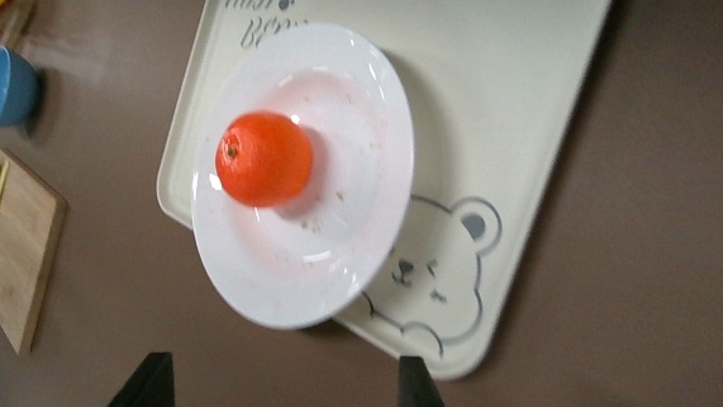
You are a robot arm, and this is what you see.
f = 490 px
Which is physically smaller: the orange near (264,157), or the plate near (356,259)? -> orange
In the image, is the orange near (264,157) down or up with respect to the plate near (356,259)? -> up
